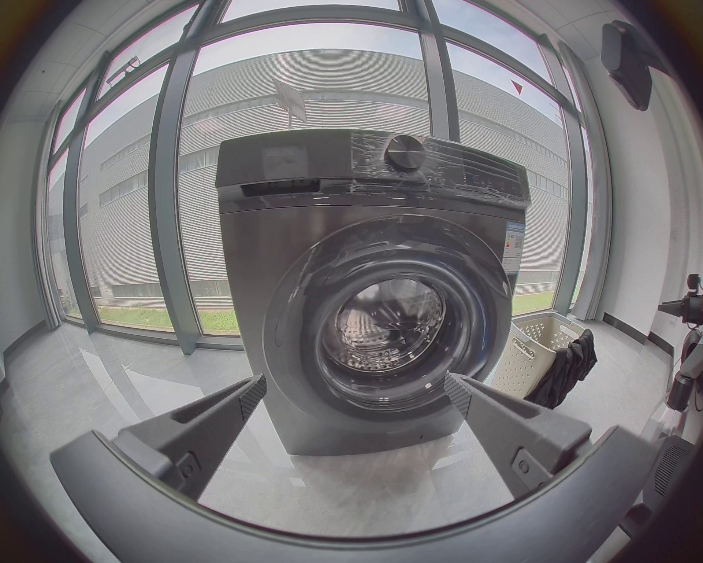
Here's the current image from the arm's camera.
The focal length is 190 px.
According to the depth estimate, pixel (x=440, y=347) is 40.5cm from the camera.
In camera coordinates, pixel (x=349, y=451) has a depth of 46.7cm.
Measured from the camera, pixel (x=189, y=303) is 93.3cm away.
